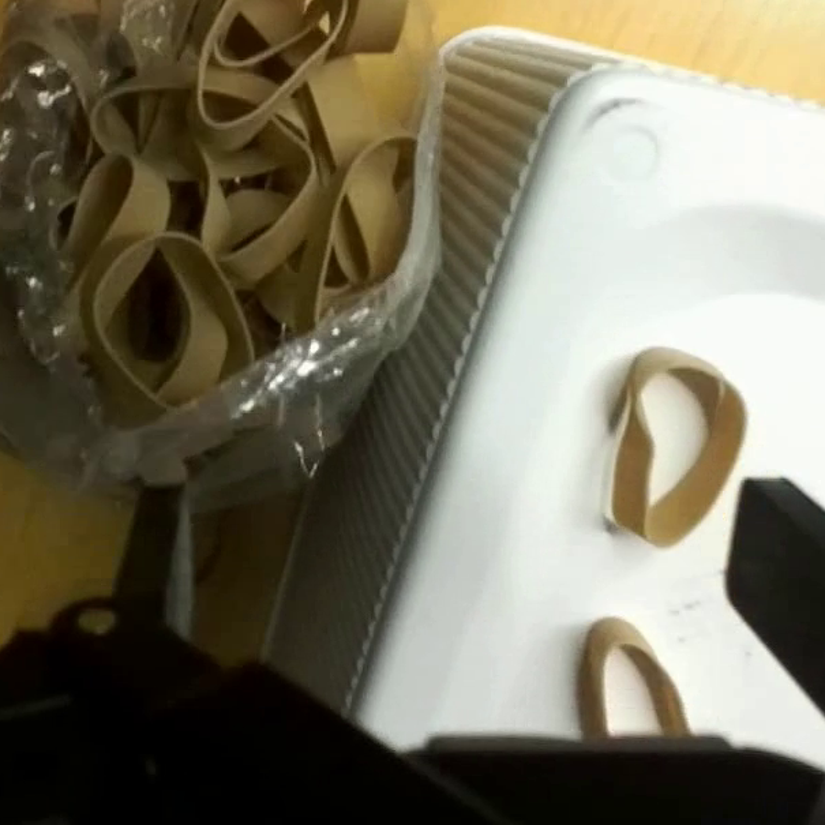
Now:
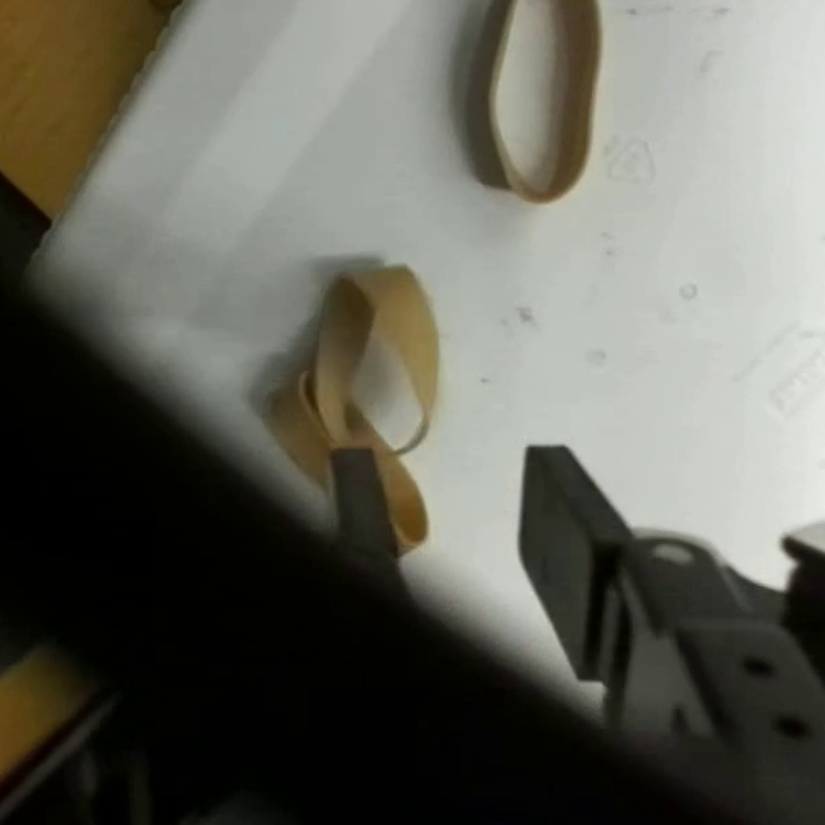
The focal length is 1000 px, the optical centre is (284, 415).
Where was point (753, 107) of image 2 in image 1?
[755, 710]
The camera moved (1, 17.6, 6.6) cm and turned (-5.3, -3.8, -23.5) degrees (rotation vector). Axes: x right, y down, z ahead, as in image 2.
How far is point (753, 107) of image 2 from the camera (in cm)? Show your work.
Match in image 1: (755, 710)
Lens distortion: small
Without the rotation = (755, 710) rotated by (5.3, 3.8, 23.5) degrees = (680, 796)
Parallax in y = 796 - 107 = 689 px
Pixels from centre = 796 - 415 = 381 px
Depth = (focal length × move down - pixels from centre × move ahead) / parallax = (1000 × 17.6 - 381 × 6.6) / 689 = (17600 - 2514.6) / 689 = 15085.4 / 689 = 21.9 cm
